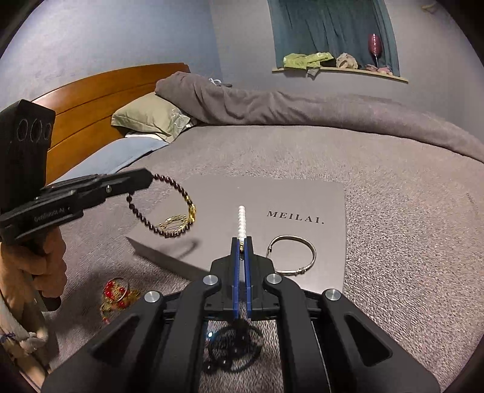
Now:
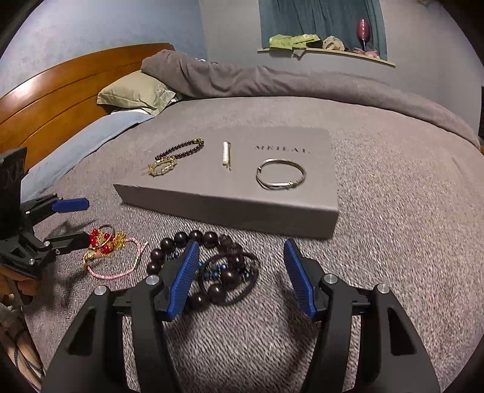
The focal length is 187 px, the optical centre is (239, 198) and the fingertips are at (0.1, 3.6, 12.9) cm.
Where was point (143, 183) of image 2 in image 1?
[155, 244]
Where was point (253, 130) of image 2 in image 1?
[266, 181]
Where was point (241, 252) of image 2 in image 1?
[248, 326]
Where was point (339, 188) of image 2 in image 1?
[350, 256]
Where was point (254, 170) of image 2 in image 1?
[265, 246]
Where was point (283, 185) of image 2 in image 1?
[291, 272]
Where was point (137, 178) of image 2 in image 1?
[149, 234]
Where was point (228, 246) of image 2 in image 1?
[237, 321]
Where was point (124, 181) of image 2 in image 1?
[136, 234]
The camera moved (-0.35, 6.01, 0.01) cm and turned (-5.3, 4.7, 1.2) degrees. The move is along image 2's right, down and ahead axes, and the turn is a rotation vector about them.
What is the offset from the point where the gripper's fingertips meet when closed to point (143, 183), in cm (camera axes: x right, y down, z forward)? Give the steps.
Match in image 1: (155, 244)
Lens distortion: too large to triangulate
Estimated depth: about 20.7 cm
Right of the camera: about -11.8 cm
Down from the camera: about -1.9 cm
Offset = (right, down, depth) - fingertips = (-11.8, -1.9, 20.7) - (0.1, 3.6, 12.9) = (-11.9, -5.5, 7.8) cm
Between the fingers? no
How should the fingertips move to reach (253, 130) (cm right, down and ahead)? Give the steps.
Match in image 1: (266, 181)
Lens distortion: too large to triangulate
Estimated depth: about 27.6 cm
Right of the camera: about 2.1 cm
Down from the camera: about -10.6 cm
Offset = (right, down, depth) - fingertips = (2.1, -10.6, 27.6) - (0.1, 3.6, 12.9) = (2.0, -14.2, 14.7) cm
Between the fingers? no
